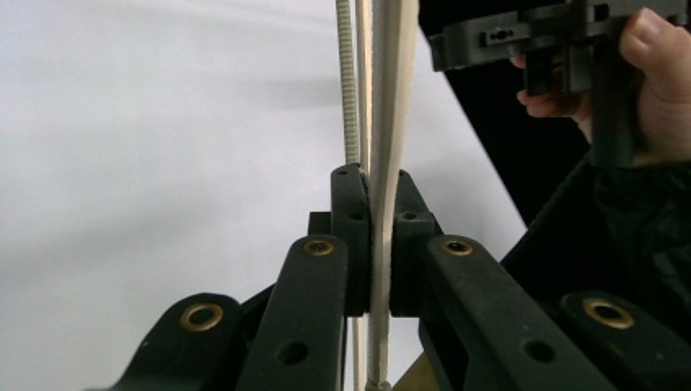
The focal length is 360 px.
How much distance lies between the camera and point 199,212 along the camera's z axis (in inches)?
8.24

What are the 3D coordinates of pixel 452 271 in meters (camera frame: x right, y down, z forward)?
(0.021, 0.015, 0.069)

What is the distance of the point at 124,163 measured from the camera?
0.191 m

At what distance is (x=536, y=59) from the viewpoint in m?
0.238

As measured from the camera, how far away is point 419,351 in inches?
11.41

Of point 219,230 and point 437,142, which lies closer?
point 219,230

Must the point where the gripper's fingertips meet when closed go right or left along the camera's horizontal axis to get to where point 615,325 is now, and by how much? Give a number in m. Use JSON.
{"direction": "right", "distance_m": 0.035}

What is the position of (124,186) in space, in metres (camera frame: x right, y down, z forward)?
(-0.118, -0.005, 0.187)

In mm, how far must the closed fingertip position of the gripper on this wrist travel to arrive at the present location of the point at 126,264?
138

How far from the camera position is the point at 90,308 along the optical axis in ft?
0.522

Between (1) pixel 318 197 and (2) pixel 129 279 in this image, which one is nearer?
(2) pixel 129 279

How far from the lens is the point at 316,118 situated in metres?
0.311

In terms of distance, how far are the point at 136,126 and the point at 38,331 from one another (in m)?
0.112

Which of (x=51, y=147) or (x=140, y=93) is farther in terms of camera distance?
(x=140, y=93)

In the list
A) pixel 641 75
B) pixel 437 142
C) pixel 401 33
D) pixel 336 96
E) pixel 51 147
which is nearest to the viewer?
pixel 401 33

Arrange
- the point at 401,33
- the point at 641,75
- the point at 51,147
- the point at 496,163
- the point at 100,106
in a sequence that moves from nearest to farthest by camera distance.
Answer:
1. the point at 401,33
2. the point at 51,147
3. the point at 100,106
4. the point at 641,75
5. the point at 496,163

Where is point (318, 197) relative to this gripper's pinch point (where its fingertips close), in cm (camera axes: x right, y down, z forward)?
(-3.1, 0.0, 16.7)

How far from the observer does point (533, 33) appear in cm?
19.5

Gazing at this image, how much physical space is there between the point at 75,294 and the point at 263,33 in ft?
0.791

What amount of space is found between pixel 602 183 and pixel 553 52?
12.6cm

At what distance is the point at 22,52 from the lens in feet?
0.583

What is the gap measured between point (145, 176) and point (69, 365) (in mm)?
96

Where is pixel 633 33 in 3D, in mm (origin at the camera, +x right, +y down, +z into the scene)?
(150, -85, 183)

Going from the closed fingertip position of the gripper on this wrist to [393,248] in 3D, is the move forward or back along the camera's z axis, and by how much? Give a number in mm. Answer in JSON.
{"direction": "back", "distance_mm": 26}

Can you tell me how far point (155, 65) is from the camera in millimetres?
225

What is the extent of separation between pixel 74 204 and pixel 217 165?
8.0cm
